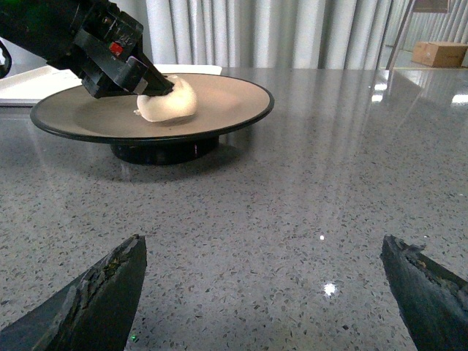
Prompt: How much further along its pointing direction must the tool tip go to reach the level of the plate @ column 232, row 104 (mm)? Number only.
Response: 245

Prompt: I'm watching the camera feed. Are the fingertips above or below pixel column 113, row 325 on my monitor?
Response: above

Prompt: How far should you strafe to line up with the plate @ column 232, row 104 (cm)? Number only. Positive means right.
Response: -1.0

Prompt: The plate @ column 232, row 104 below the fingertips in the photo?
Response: no

